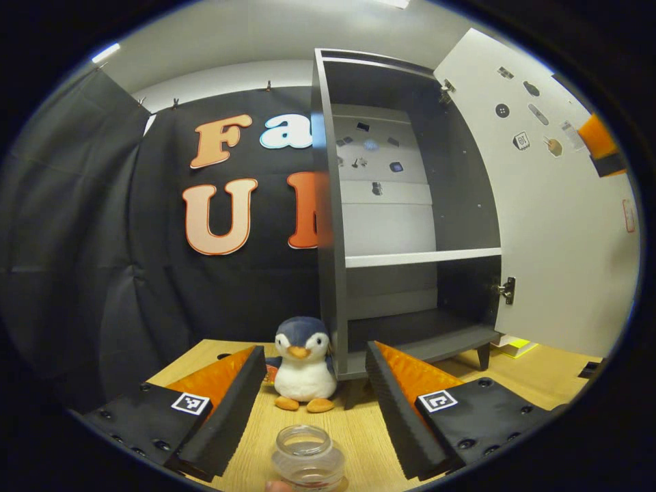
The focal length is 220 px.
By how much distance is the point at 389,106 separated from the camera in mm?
626

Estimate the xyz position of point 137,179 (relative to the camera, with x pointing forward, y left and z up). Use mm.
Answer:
(656, 841, 347)

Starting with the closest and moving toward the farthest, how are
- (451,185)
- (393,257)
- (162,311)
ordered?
(393,257)
(451,185)
(162,311)

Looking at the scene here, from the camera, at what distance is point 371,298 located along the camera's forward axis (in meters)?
0.58

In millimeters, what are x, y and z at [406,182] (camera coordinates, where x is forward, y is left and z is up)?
(630, -248, 226)

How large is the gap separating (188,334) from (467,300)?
1026mm

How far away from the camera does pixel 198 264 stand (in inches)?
28.49

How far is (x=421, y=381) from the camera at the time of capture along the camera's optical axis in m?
0.09

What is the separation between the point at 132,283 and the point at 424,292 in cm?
106.2

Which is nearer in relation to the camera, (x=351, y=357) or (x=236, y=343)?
(x=351, y=357)

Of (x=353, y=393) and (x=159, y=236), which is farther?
(x=159, y=236)

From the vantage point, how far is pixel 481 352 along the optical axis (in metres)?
0.34

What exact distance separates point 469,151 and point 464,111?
12.3 centimetres

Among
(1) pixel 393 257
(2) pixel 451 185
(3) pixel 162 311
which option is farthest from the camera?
(3) pixel 162 311

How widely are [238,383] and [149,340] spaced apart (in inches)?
36.53

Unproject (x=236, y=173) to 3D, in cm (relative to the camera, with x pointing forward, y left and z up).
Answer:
(74.9, 35.1, 32.2)

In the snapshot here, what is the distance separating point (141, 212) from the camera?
66.1 centimetres

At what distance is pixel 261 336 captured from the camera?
73.3 cm

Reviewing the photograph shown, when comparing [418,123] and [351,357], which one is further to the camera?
[418,123]

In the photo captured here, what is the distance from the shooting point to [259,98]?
0.81 metres

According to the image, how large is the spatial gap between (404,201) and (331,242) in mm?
395

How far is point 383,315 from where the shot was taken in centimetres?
58.5

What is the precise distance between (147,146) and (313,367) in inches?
47.52
